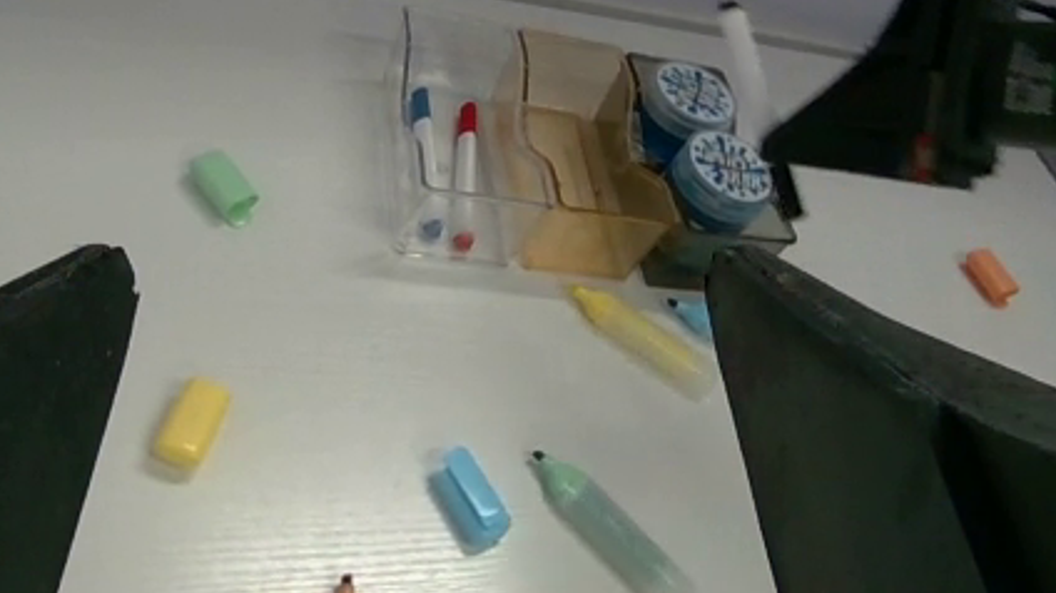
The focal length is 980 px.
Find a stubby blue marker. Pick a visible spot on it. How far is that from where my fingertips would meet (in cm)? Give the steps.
Where the fingertips would meet: pixel (416, 262), depth ~ 14.9 cm
Stubby blue marker: pixel (462, 489), depth ~ 47.0 cm
Forward = object depth - fingertip depth = 47.0 - 14.9 = 32.1 cm
Right of the fingertips ~ 0.9 cm
Down from the fingertips ~ 14.5 cm
Total distance = sqrt(forward**2 + right**2 + down**2) = sqrt(32.1**2 + 0.9**2 + 14.5**2) = 35.2 cm
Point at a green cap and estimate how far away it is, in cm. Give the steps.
Location: (212, 173)
Edge pixels: (199, 158), (250, 215)
Size in pixels = sqrt((250 - 199)**2 + (215 - 158)**2) = 76 px
Physical size ~ 4.4 cm
Distance = focal length * physical size / size in pixels = 980 * 4.4 / 76 = 56.7 cm
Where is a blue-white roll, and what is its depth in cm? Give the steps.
Location: (723, 180)
Edge pixels: (685, 147), (754, 216)
Size in pixels = sqrt((754 - 685)**2 + (216 - 147)**2) = 98 px
Physical size ~ 6.0 cm
Distance = focal length * physical size / size in pixels = 980 * 6.0 / 98 = 60.0 cm
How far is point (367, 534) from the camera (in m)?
0.45
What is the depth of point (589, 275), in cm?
61.0
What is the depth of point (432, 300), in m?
0.56
